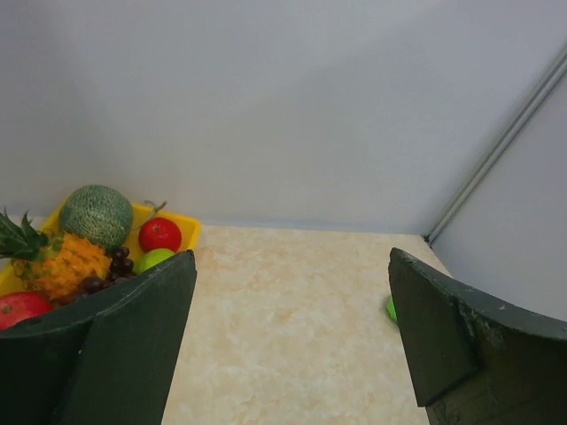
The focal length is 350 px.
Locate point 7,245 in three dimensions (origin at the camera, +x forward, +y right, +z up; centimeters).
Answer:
(47.1, -38.7, -4.5)

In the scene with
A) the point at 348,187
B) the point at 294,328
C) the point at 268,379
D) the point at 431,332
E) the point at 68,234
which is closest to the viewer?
the point at 431,332

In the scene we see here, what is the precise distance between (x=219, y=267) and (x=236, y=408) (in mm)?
274

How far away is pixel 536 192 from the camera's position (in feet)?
2.719

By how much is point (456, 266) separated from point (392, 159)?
0.419m

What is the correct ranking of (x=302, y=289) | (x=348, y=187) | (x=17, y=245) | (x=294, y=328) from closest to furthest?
1. (x=17, y=245)
2. (x=294, y=328)
3. (x=302, y=289)
4. (x=348, y=187)

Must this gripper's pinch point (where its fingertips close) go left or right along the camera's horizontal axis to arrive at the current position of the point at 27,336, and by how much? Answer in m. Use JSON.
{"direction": "left", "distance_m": 0.044}

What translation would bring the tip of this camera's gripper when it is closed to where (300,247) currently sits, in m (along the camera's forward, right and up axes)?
(0.689, 0.030, -0.064)

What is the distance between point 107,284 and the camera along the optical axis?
19.34 inches

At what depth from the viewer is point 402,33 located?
2.071 ft

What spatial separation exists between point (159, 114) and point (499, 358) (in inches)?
25.00

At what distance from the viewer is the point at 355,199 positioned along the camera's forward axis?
35.50 inches

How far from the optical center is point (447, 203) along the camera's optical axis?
102.6 cm

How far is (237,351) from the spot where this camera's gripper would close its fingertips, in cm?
48.5

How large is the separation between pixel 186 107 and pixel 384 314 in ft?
1.918

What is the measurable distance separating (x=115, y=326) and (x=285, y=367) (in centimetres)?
55.4

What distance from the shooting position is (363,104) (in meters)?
0.710

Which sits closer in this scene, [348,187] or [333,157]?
[333,157]

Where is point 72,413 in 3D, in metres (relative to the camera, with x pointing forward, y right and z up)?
(0.071, -0.045, -0.041)

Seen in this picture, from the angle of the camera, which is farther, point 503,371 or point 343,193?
point 343,193

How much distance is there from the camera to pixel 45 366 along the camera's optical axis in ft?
0.197

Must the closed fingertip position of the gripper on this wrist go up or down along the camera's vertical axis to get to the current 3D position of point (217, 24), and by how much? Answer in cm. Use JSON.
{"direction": "up", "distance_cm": 31.3}

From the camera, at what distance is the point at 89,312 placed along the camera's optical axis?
8.0 cm

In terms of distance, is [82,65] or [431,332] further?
[82,65]

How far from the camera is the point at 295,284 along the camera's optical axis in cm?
73.9

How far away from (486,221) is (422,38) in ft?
1.789

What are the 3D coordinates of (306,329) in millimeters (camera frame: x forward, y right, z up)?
(658, 36, -222)
